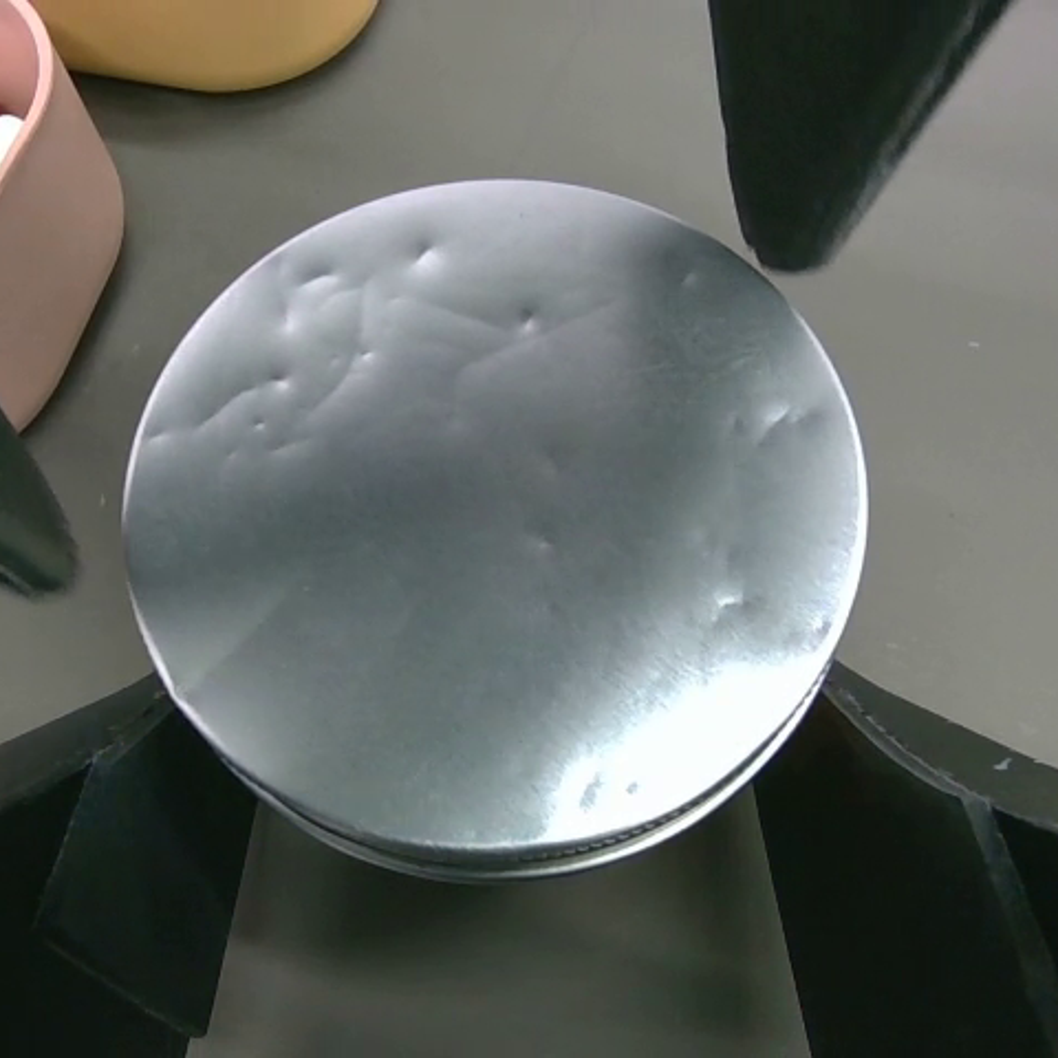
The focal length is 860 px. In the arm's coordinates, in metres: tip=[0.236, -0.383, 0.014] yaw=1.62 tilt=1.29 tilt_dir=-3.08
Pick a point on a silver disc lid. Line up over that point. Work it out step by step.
Silver disc lid: pixel (494, 490)
Where the gripper would land: (503, 641)
Offset right in the picture ≈ 0.002 m
Offset up in the picture ≈ -0.002 m
Picture right, in the arm's axes = (cos(yaw), sin(yaw)) = (cos(1.62), sin(1.62)) = (-0.049, 0.999)
Picture up, in the arm's axes = (-sin(yaw), cos(yaw)) = (-0.999, -0.049)
Move = offset right × picture right + offset up × picture up = 0.002 × (-0.049, 0.999) + (-0.002) × (-0.999, -0.049) = (0.002, 0.002) m
Goal = tip + move = (0.236, -0.383) + (0.002, 0.002) = (0.238, -0.381) m
Length of the move = √(0.002² + 0.002²) = 0.003 m
Lined up before moving (within 0.02 m)? 0.003 < 0.02, so yes
